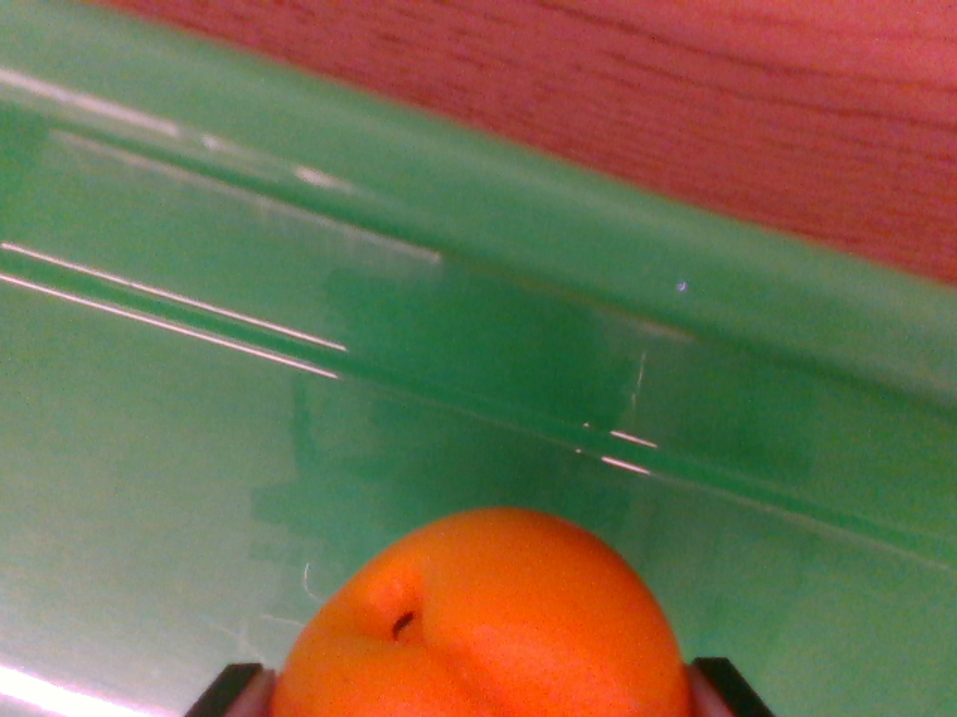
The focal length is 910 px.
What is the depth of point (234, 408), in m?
0.210
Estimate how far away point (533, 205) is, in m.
0.087
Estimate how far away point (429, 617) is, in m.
0.128
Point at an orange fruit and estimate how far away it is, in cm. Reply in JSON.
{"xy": [500, 611], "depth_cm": 12.5}
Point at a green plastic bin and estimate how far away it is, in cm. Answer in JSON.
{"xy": [314, 320], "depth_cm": 21.0}
